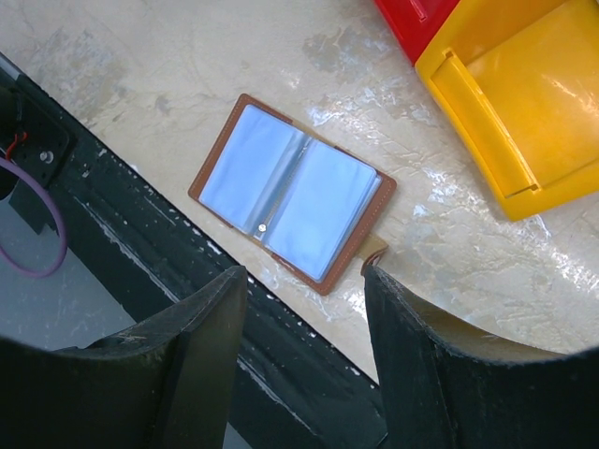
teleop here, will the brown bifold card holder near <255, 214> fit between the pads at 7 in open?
Yes
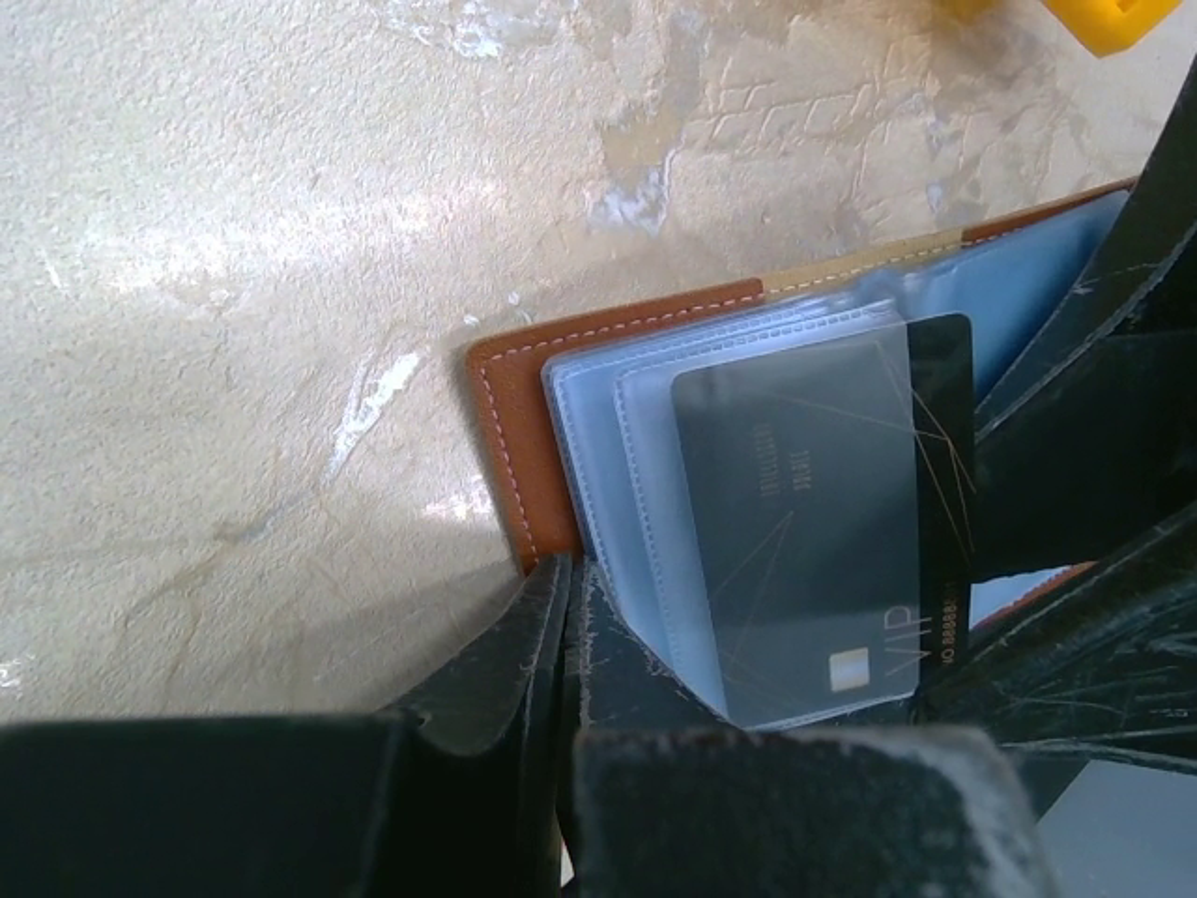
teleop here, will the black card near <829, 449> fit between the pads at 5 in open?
Yes
